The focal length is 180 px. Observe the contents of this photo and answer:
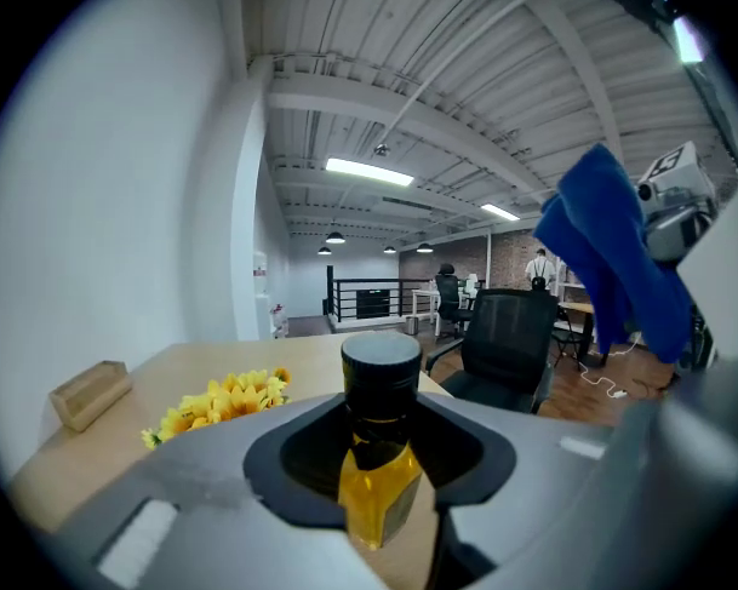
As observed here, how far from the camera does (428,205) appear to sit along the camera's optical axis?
149.15 inches

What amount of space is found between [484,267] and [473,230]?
113.9 centimetres

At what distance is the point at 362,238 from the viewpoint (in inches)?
210.18

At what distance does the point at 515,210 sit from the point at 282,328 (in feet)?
18.631

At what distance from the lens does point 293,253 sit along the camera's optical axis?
5.163 meters

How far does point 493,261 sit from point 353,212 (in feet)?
13.606

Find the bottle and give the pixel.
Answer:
(378, 459)

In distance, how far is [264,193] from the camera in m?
2.557

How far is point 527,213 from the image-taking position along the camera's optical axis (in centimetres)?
318.3

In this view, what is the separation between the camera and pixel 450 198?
384.1cm

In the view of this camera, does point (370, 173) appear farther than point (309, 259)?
No

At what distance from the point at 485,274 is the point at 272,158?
5674 mm

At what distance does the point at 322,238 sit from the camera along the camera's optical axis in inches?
207.70

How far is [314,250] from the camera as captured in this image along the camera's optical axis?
5.244 metres

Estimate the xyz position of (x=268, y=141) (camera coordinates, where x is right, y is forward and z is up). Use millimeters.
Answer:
(-1429, 1967, 2192)

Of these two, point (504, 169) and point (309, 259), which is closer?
point (504, 169)

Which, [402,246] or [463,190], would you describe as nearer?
[463,190]

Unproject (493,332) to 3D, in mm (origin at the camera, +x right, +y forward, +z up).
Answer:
(728, 933, -218)
